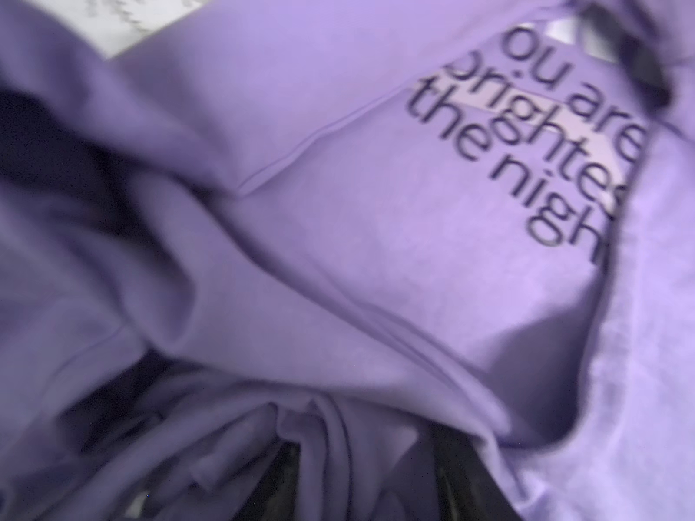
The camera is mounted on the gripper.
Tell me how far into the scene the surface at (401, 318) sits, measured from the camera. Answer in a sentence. That's 0.098 metres.
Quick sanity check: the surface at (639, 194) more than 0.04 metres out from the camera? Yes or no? yes
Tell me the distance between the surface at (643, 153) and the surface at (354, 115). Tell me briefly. About 0.112 metres apart.
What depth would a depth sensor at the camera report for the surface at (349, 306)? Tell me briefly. Close to 0.099 metres.
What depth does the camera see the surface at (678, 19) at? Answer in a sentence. I'd estimate 0.100 metres.
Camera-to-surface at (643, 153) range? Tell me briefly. Estimated at 0.102 metres.
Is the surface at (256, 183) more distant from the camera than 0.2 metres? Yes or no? no
